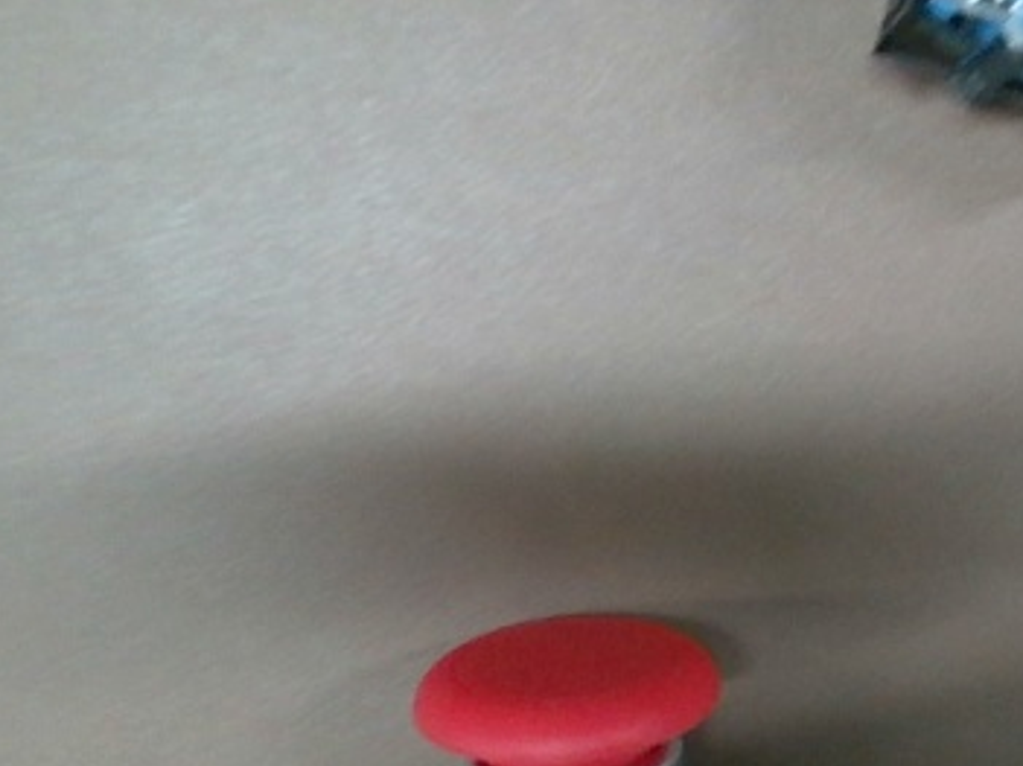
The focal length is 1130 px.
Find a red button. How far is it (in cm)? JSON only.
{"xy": [563, 700], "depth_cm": 13.5}
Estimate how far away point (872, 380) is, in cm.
16.5
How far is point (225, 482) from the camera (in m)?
0.155
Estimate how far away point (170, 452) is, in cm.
15.4
